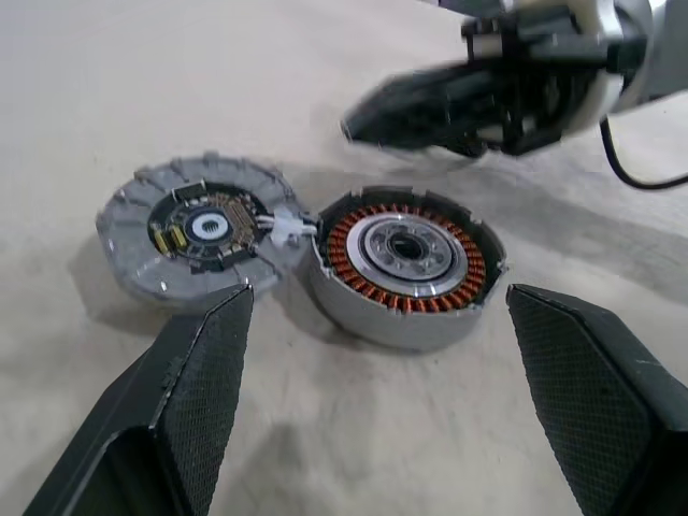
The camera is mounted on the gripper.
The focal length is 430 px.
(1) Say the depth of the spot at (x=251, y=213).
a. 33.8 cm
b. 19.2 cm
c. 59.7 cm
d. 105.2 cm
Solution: b
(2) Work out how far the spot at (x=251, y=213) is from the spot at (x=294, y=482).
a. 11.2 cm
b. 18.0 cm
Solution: a
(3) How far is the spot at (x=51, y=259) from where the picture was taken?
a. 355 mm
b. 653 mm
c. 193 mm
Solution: c
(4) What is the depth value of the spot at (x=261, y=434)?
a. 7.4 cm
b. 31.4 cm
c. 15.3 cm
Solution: c
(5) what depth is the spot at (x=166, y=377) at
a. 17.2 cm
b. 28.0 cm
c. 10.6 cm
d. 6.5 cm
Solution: d
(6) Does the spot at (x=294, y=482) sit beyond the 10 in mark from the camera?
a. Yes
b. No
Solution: b
